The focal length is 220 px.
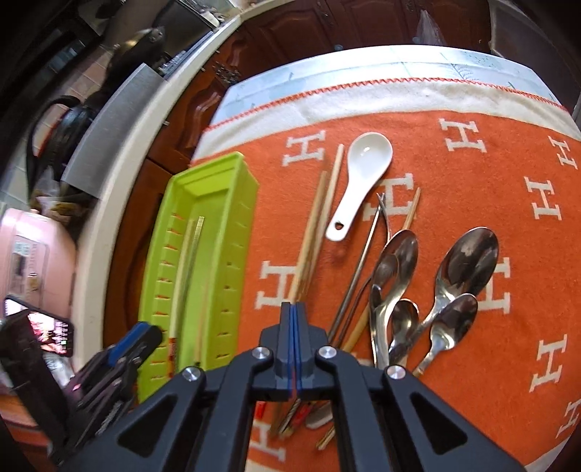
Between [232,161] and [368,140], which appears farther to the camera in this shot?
[232,161]

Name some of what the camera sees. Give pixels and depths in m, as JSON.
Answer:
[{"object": "orange blanket", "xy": [472, 174], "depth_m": 0.140}]

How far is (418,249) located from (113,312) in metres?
0.421

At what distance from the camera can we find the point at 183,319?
9.01 inches

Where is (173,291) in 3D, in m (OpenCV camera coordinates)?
(-0.143, 0.051, 0.240)

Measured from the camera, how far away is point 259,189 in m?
0.233

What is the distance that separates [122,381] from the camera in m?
0.100

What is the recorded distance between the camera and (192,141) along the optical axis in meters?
0.443

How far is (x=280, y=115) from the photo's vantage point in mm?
259

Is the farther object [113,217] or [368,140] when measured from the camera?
[113,217]

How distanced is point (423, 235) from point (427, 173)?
0.194 feet

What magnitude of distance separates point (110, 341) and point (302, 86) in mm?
507

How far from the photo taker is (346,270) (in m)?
0.170

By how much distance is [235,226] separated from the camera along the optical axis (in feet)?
0.638

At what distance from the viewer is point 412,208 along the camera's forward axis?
15.7 centimetres

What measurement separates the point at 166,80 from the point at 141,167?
286 millimetres

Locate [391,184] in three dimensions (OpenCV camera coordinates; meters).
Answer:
(0.087, -0.057, 0.172)

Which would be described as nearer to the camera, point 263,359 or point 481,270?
point 263,359
